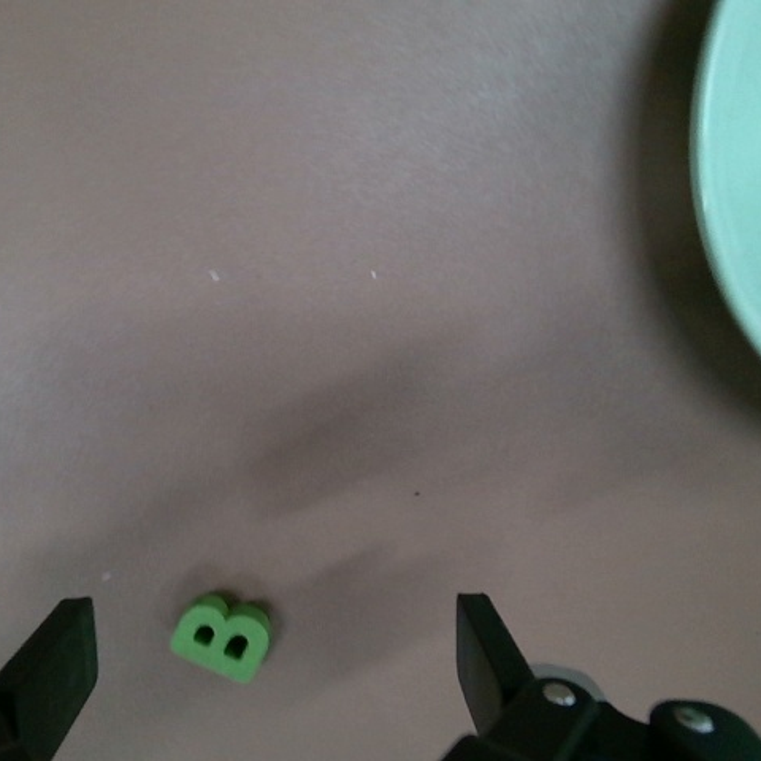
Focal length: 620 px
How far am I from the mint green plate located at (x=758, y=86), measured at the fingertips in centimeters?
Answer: 19.9 centimetres
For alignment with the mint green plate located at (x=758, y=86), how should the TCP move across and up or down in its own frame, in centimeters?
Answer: right by 13.7 centimetres, then up by 14.2 centimetres
